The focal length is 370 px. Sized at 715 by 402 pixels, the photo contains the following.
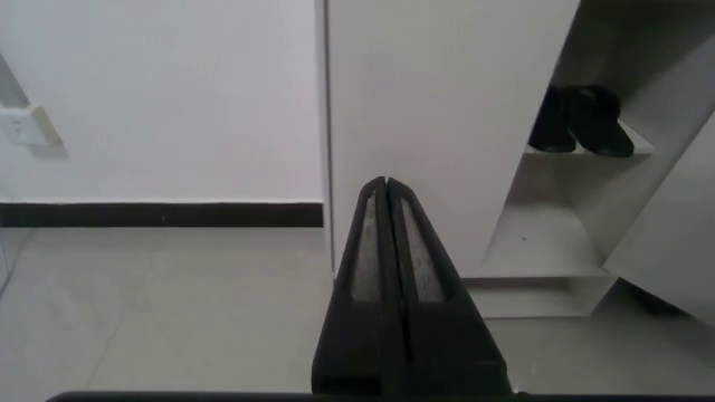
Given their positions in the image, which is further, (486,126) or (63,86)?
(63,86)

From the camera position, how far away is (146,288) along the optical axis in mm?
721

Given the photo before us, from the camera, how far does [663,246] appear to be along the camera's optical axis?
52.6 centimetres

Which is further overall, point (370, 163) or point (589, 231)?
point (589, 231)

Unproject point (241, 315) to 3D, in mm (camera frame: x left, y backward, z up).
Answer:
(214, -683, -204)

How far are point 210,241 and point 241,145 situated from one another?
9.29 inches

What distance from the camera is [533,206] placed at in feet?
2.361

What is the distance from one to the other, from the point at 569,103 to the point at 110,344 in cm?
88.0

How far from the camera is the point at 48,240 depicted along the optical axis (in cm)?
80.4

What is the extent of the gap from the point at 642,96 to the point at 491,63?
1.138 ft

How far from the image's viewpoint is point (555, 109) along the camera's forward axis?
1.871 ft

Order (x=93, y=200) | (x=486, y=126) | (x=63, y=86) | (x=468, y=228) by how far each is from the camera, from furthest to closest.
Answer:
1. (x=93, y=200)
2. (x=63, y=86)
3. (x=468, y=228)
4. (x=486, y=126)

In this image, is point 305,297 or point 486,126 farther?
point 305,297

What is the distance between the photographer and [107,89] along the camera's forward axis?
0.638m

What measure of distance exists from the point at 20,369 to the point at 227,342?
0.339 m

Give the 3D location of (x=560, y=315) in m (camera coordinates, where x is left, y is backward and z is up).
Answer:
(-0.386, -0.692, -0.208)

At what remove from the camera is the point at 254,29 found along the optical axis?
584 mm

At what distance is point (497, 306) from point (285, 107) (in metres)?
0.544

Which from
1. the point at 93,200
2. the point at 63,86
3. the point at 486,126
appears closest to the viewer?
the point at 486,126

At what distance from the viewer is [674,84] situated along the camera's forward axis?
49.3 centimetres

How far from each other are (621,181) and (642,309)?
315 mm

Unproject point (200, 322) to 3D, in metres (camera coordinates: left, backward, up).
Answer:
(0.287, -0.674, -0.214)

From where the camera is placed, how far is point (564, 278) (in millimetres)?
737
